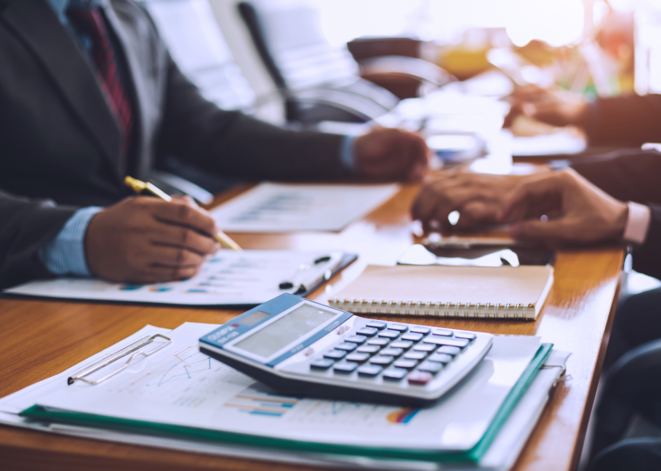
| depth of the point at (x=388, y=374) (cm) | 55.0 |
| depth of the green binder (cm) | 52.6 |
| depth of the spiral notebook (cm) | 72.7 |
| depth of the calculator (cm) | 57.8 |
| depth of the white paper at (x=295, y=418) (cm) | 54.8 |
